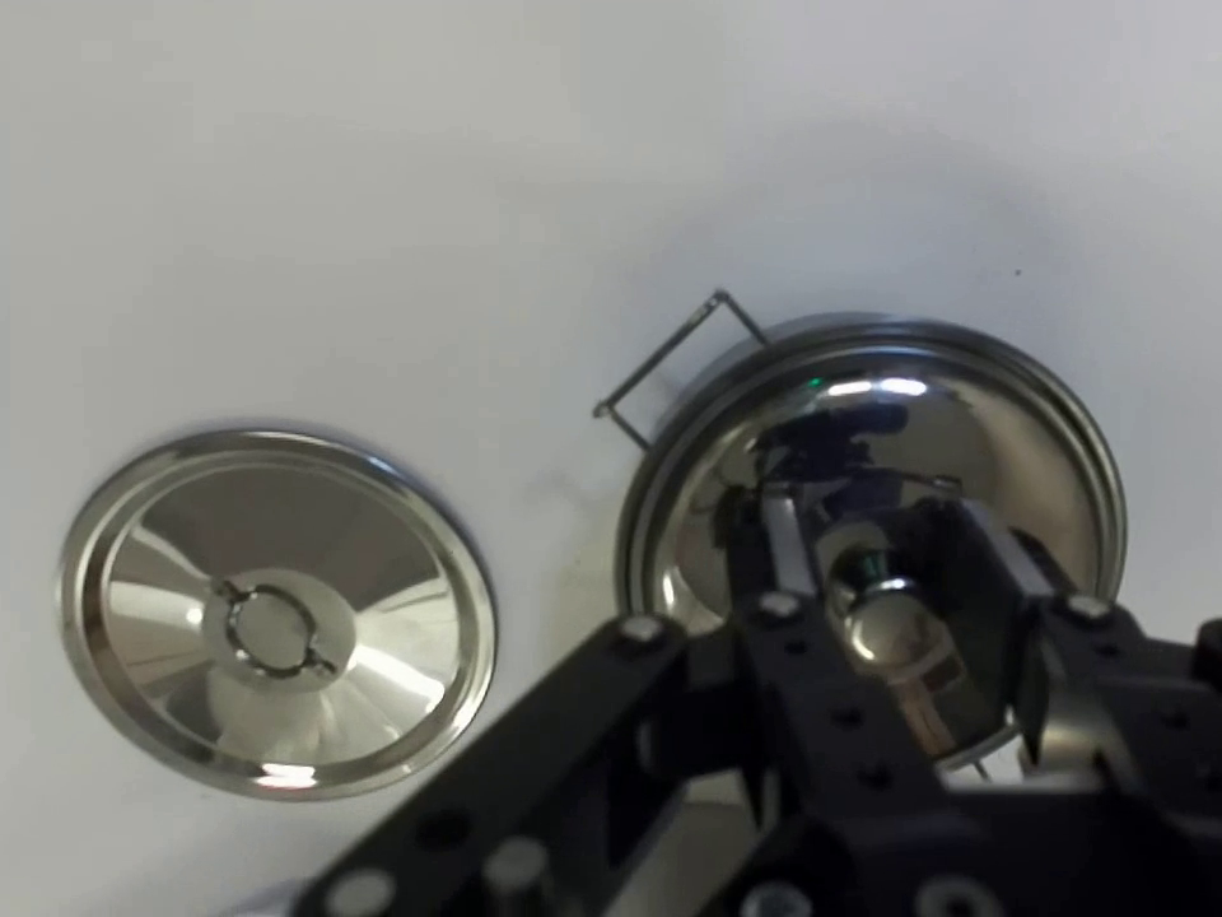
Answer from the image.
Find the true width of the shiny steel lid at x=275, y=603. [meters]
About 0.099 m across.

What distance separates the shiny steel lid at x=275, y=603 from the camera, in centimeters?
About 22.2 cm.

